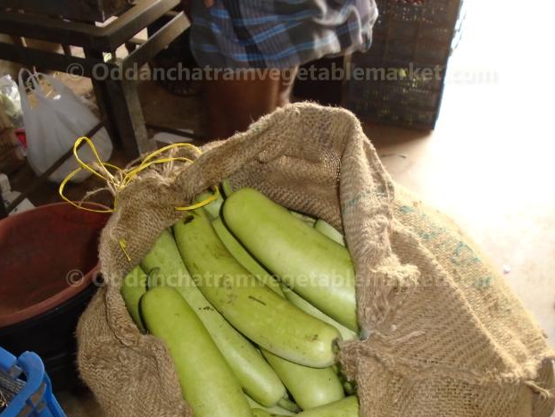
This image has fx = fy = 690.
Of the pair the red plastic basin near (18, 267) and the point at (349, 352), the one farther out is the red plastic basin near (18, 267).
The vector from the red plastic basin near (18, 267) to the white plastic bag near (58, 128) has a length of 0.59 m.
Of the point at (178, 60) and the white plastic bag near (58, 128), the lower depth value goes to the white plastic bag near (58, 128).
Measured from the camera, the point at (534, 93) is 2.40 m away.
The distance from the point at (534, 93) to the point at (178, 60) is 1.23 m.
